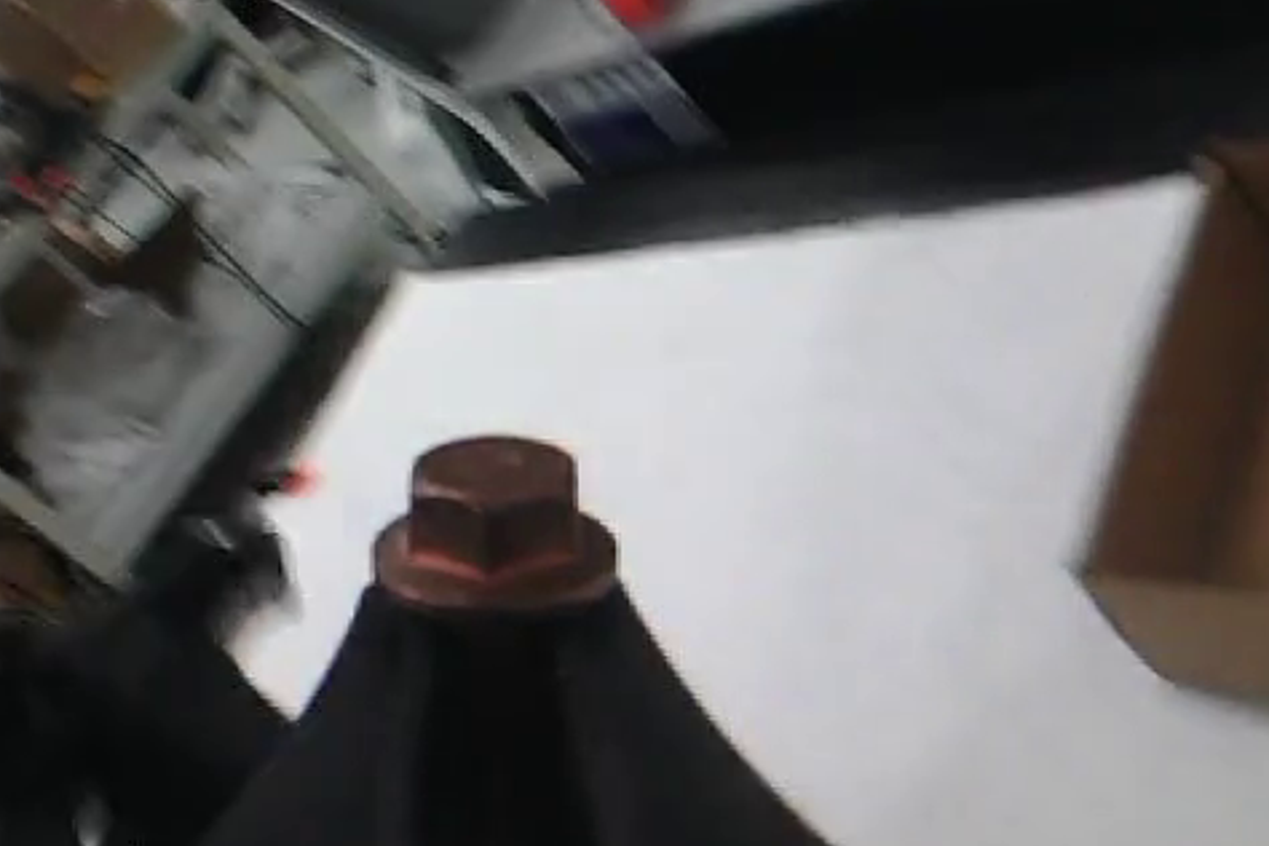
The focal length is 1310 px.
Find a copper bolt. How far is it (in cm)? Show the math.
Pixel: (493, 518)
Endpoints: (496, 437), (496, 611)
Size in the image = 611 - 437 = 174 px
Real size ~ 1.3 cm
Distance from the camera = focal length * real size / size in the image = 1310 * 1.3 / 174 = 9.8 cm
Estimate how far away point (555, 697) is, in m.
0.09
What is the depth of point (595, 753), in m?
0.09
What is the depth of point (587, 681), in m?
0.09
